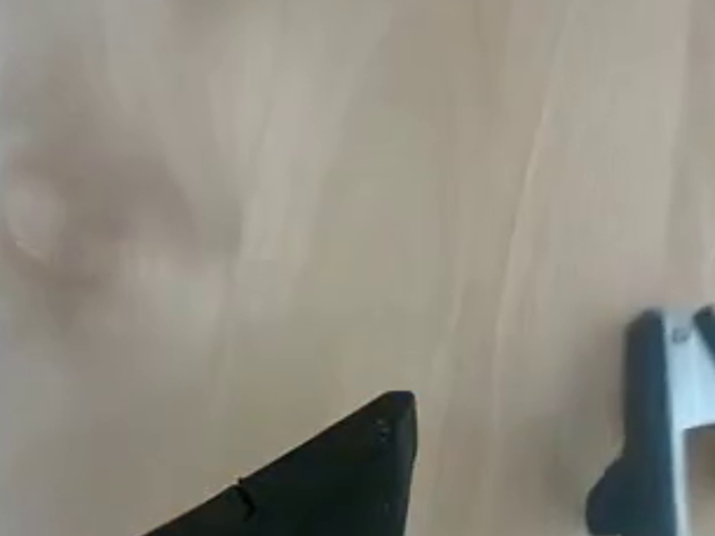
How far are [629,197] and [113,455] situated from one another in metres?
0.122

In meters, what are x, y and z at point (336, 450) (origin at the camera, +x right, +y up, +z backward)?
(-0.002, -0.020, -0.085)

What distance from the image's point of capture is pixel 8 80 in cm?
15.7

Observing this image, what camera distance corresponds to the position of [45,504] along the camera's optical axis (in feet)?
0.487

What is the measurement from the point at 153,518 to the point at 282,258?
0.055 metres

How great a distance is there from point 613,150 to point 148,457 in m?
0.119

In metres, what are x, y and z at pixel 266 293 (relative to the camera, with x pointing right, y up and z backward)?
(-0.017, -0.005, -0.158)

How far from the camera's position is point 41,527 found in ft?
0.485

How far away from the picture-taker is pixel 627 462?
15.6cm

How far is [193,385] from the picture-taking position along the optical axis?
0.154 meters

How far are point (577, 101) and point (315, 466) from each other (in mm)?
123

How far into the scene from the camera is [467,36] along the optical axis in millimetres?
171

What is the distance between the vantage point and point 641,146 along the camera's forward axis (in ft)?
0.570

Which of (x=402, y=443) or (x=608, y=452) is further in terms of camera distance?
(x=608, y=452)

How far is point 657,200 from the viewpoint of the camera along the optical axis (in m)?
0.173

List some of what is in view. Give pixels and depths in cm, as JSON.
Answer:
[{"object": "stapler remover", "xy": [664, 441], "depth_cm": 14.8}]
